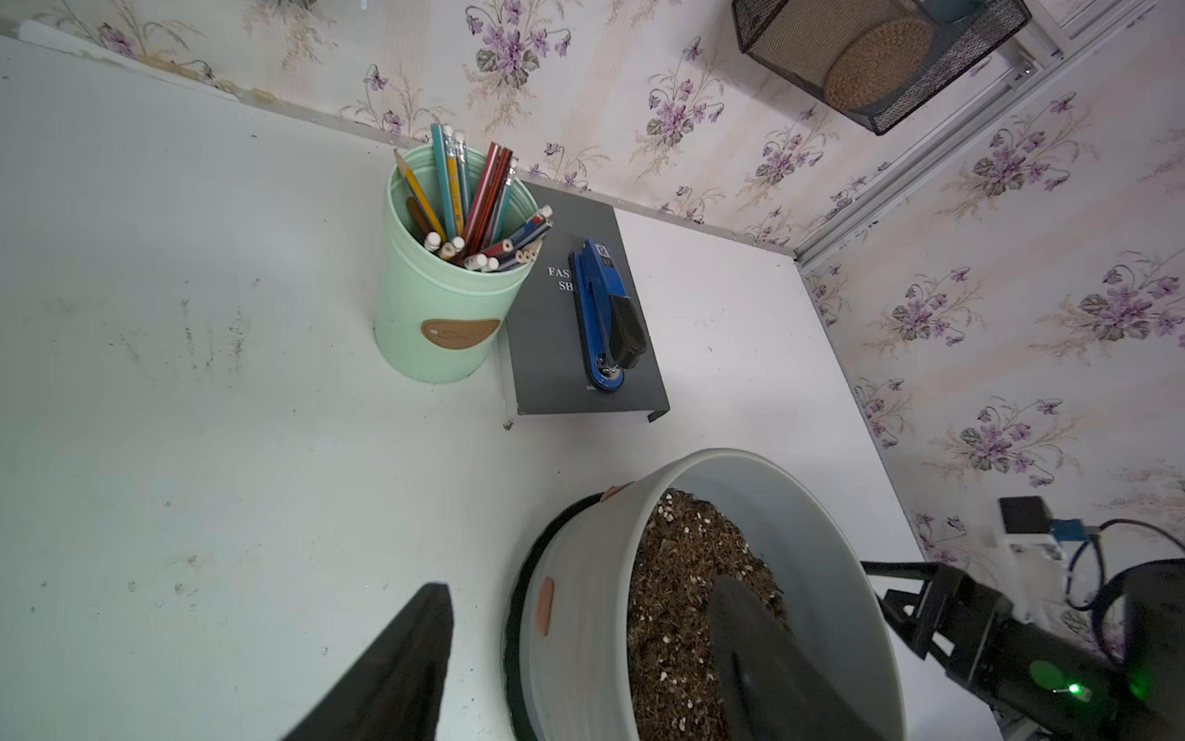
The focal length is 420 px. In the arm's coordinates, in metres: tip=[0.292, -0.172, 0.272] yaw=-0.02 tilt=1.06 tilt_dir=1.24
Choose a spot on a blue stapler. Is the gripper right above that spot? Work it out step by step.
Blue stapler: pixel (607, 312)
Where the gripper would land: (412, 612)
Error right in the picture: about 0.121 m
Error up in the picture: about 0.237 m
Picture right, in the arm's axes = (cos(yaw), sin(yaw)) = (cos(-0.02), sin(-0.02)) = (1.000, -0.020)
Picture up, in the arm's axes = (-sin(yaw), cos(yaw)) = (0.020, 1.000)
Move = error right * picture right + error up * picture up = 0.121 * (1.000, -0.020) + 0.237 * (0.020, 1.000) = (0.126, 0.235) m
Goal = tip + move = (0.292, -0.172) + (0.126, 0.235) = (0.418, 0.063) m
Length of the move = sqrt(0.126^2 + 0.235^2) = 0.267 m
Lined up (within 0.02 m)? 0.267 >= 0.02, so no
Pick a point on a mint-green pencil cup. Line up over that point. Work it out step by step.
Mint-green pencil cup: pixel (442, 304)
Where the gripper would land: (412, 612)
Error right in the picture: about -0.030 m (measured in the arm's xy plane; from this camera angle, the point appears right of the landing spot)
Error up in the picture: about 0.167 m
Picture right, in the arm's axes = (cos(yaw), sin(yaw)) = (cos(-0.02), sin(-0.02)) = (1.000, -0.020)
Picture up, in the arm's axes = (-sin(yaw), cos(yaw)) = (0.020, 1.000)
Move = error right * picture right + error up * picture up = -0.030 * (1.000, -0.020) + 0.167 * (0.020, 1.000) = (-0.027, 0.168) m
Goal = tip + move = (0.292, -0.172) + (-0.027, 0.168) = (0.265, -0.004) m
Length of the move = sqrt((-0.027)^2 + 0.168^2) = 0.170 m
Lined up already (within 0.02 m)? 0.170 >= 0.02, so no
